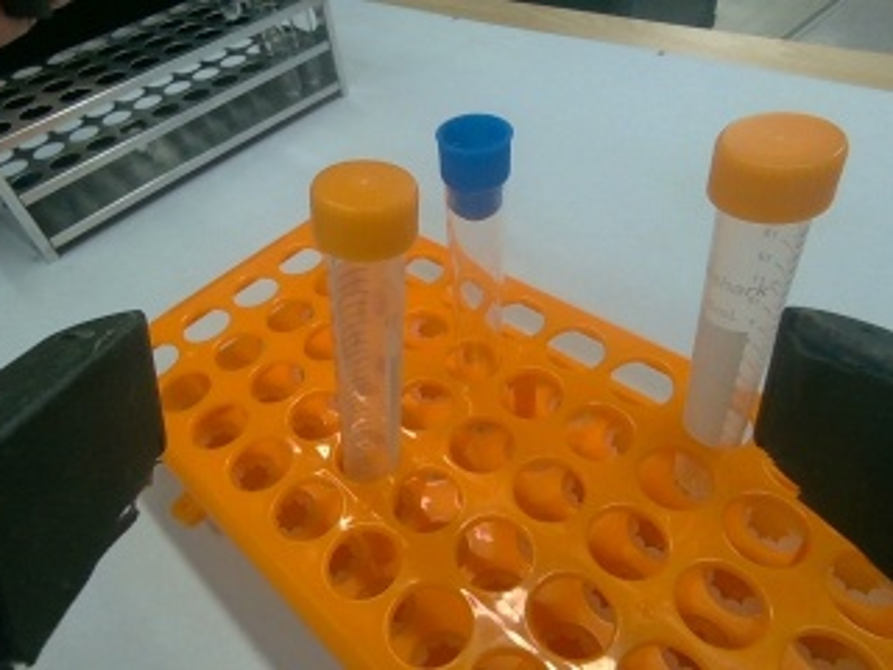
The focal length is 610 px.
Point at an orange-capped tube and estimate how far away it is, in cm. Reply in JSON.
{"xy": [779, 157], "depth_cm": 10.2}
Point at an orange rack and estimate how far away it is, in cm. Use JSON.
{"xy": [570, 540], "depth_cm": 14.5}
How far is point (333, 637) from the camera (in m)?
0.138
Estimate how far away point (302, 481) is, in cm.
16.7
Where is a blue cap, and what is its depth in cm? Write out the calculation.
Pixel: (475, 135)
Opposite edges: (474, 115), (474, 219)
Size in pixels = 219 - 115 = 104 px
Physical size ≈ 2.2 cm
Distance from the camera = focal length * physical size / size in pixels = 610 * 2.2 / 104 = 12.9 cm
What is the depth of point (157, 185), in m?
0.387
